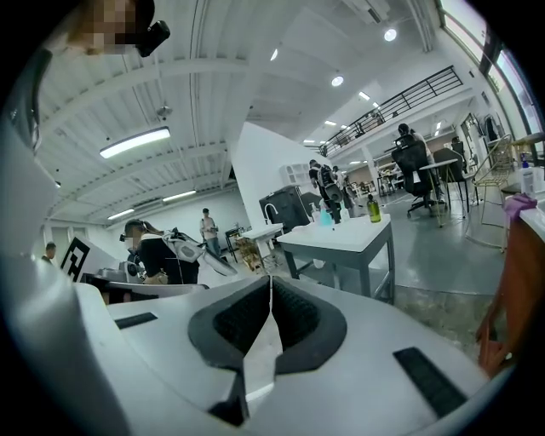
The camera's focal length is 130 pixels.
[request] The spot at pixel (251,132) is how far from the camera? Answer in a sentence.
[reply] The camera is 3.49 m from the spot at pixel (251,132).
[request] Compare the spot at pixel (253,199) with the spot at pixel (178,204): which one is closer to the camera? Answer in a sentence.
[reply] The spot at pixel (253,199) is closer to the camera.
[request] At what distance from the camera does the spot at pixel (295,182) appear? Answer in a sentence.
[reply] I'd estimate 3.71 m.
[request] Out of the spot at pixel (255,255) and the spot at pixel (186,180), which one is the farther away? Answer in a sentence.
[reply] My answer is the spot at pixel (186,180).
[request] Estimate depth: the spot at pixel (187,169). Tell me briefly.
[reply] Approximately 3.20 m.
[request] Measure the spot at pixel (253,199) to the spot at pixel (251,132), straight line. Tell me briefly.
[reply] Estimated: 2.46 m.
